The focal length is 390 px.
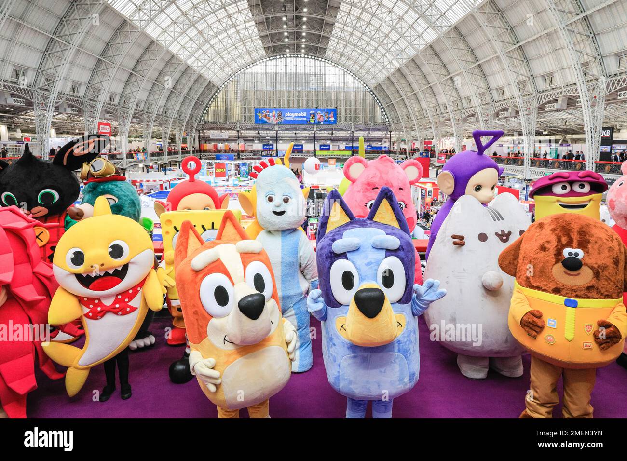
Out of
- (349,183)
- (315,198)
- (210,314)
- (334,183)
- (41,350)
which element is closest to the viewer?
(210,314)

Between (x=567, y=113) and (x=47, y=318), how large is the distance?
25226 mm

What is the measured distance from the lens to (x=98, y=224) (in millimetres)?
2525

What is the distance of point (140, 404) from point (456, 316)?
238cm

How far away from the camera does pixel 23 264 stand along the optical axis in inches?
102

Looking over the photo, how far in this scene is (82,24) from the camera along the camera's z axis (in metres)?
14.6

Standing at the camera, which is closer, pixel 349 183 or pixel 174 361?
pixel 174 361

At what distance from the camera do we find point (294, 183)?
3176 mm

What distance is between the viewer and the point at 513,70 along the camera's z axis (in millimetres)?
16406

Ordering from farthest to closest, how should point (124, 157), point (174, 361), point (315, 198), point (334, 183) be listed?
point (124, 157) → point (334, 183) → point (315, 198) → point (174, 361)

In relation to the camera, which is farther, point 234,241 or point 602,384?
point 602,384

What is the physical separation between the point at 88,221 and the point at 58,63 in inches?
673

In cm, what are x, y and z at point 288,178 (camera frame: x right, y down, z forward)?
(-20, -41, 313)

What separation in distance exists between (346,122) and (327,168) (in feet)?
73.4

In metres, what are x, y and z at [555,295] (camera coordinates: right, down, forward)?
(1.39, 0.37, 2.25)

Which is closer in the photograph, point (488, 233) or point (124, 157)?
point (488, 233)

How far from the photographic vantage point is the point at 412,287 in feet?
7.56

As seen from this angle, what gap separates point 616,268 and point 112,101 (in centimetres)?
2322

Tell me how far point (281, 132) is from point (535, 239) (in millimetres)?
33248

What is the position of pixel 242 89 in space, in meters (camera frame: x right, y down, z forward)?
(-6.08, -12.06, 33.47)

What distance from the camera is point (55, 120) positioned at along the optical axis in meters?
25.4

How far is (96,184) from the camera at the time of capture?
13.1 ft

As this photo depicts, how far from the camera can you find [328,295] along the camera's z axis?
2307mm
